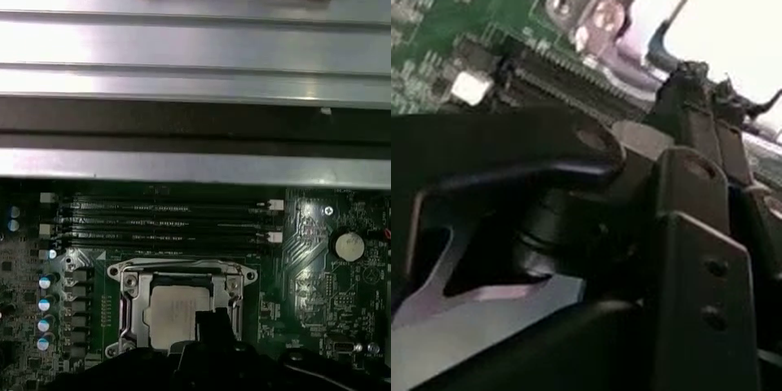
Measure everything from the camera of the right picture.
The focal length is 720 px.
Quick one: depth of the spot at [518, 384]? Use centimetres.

The camera is 7.2 centimetres from the spot at [518, 384].

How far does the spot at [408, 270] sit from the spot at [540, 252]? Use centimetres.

Close to 3.5 centimetres.

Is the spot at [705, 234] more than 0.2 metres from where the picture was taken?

no

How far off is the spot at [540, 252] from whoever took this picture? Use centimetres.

Its depth is about 10.9 centimetres.

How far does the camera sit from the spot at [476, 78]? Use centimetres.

It's 20.4 centimetres away.

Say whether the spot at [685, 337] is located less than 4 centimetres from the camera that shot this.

no

